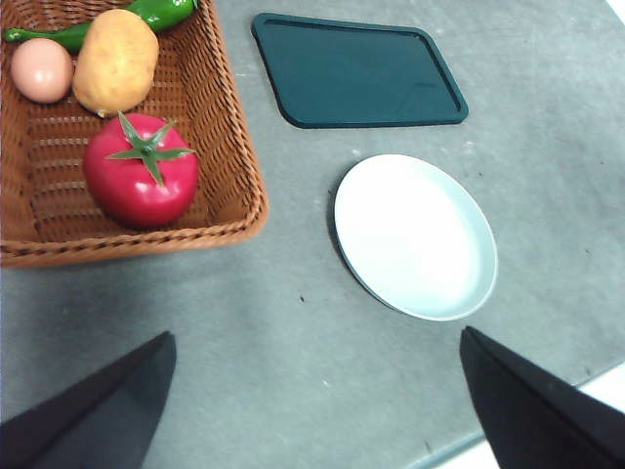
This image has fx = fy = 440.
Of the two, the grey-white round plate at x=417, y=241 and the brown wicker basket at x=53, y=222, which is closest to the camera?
brown wicker basket
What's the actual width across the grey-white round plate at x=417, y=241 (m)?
0.190
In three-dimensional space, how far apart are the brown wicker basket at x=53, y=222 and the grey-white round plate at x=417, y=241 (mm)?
330
